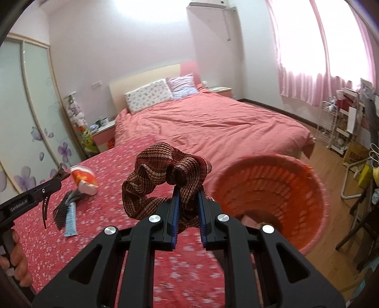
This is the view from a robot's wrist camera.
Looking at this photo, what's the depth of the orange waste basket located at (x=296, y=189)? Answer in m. 0.29 m
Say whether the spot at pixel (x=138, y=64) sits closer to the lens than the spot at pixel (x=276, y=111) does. yes
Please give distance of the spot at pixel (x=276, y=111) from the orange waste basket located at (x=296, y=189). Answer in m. 2.59 m
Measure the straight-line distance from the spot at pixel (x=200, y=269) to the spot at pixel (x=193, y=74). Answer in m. 2.53 m
